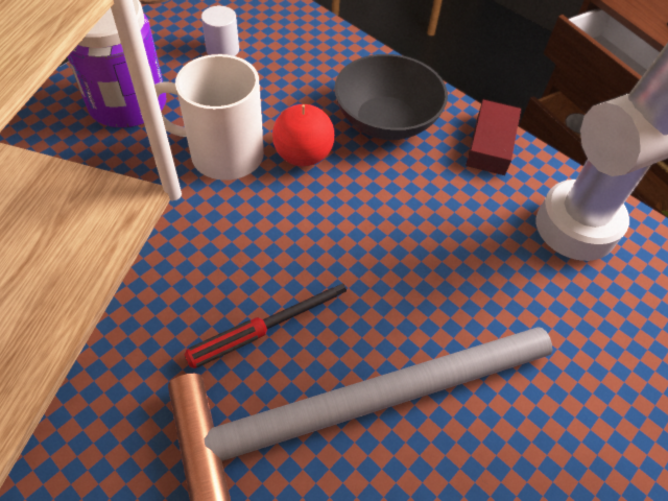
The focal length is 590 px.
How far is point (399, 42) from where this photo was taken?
2.210 metres

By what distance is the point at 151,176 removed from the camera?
591 mm

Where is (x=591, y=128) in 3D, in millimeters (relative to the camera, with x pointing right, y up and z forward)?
(206, 97, 471)

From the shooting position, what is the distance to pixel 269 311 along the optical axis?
1.676ft

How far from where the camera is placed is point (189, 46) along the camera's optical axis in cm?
71.1

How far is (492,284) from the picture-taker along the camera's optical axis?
1.765 ft

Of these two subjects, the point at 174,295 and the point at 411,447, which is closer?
the point at 411,447

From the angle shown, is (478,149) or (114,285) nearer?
(114,285)

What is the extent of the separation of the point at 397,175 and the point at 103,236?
0.960 ft

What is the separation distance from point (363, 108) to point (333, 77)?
0.065 m

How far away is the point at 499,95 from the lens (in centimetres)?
206.5

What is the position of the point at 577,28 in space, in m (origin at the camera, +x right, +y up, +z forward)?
(0.534, 0.486, 1.291)

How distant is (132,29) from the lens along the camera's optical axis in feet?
1.376

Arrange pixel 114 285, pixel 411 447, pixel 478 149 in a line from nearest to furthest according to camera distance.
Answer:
pixel 411 447 < pixel 114 285 < pixel 478 149

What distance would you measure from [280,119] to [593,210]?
0.302 metres

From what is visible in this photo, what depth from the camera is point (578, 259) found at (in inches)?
21.76

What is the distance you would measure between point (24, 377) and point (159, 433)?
0.380 ft
